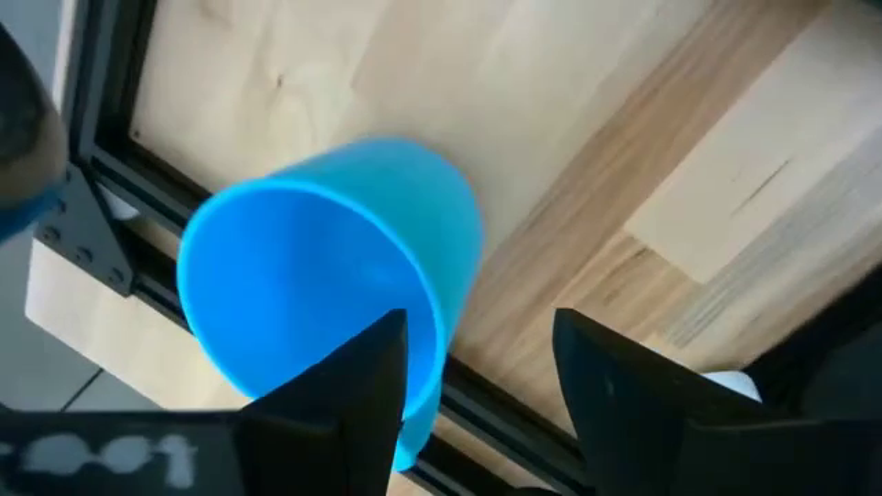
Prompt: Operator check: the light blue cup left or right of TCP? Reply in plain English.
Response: Relative to the gripper, the light blue cup is on the left.

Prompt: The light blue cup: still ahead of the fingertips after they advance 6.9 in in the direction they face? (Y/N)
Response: N

